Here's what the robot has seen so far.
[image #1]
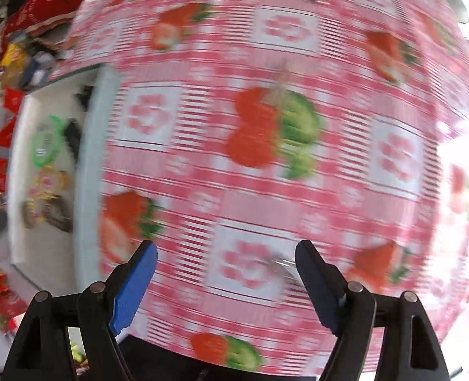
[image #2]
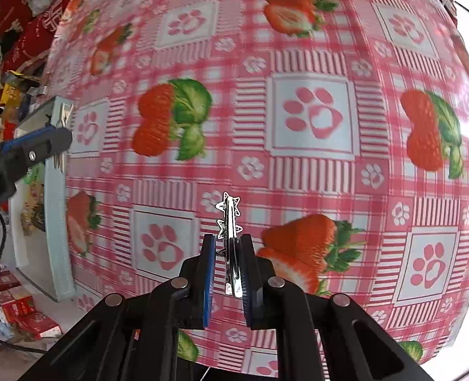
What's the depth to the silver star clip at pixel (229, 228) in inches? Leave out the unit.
4.9
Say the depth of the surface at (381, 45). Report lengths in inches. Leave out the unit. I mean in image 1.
6.4
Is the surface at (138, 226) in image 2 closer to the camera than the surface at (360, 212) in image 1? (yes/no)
no
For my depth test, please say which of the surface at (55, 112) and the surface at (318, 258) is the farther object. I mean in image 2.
surface at (55, 112)
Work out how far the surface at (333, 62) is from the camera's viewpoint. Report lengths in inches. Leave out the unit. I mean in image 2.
5.9
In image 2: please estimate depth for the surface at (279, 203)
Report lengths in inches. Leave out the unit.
6.3
